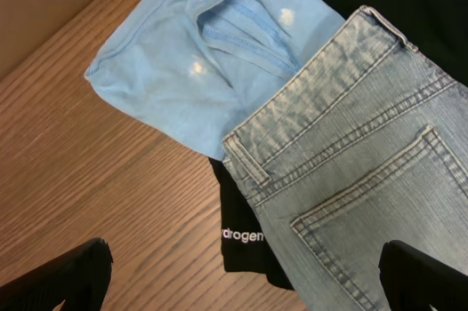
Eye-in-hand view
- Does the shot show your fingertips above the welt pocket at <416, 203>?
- no
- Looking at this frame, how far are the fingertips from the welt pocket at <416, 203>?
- 18.1 centimeters
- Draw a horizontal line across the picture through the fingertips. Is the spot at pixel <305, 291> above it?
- no
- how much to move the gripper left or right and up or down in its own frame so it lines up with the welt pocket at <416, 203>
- right by 13.1 centimeters, then down by 5.7 centimeters
